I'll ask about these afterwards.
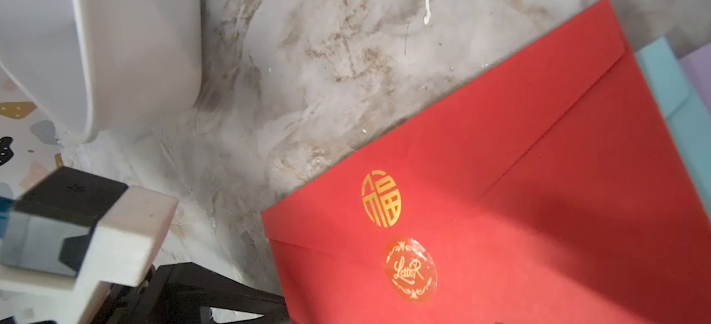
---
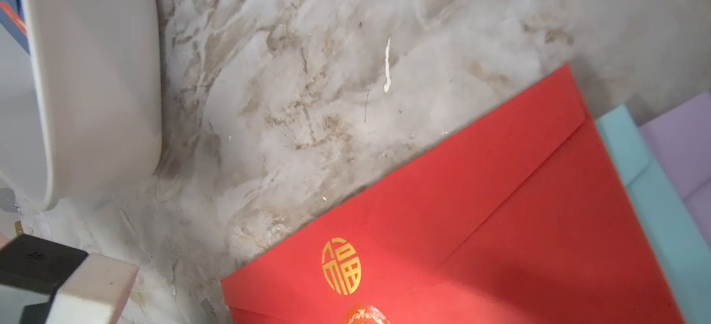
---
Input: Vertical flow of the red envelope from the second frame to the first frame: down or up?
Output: Up
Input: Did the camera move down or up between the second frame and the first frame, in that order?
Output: Down
